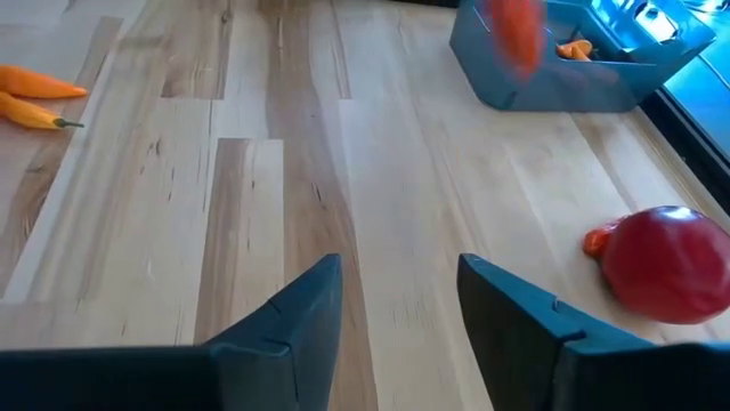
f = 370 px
- the red tomato near (665,262) L/R of the jaws: Right
- tool-frame planar TCP move to the carrot near (24,83): 23.5 cm to the left / 4.7 cm up
- the red tomato near (665,262) forward offset from the gripper tips along the tool axis: 8.7 cm
- the carrot near (24,83) along-axis offset from the jaw tips: 15.4 cm
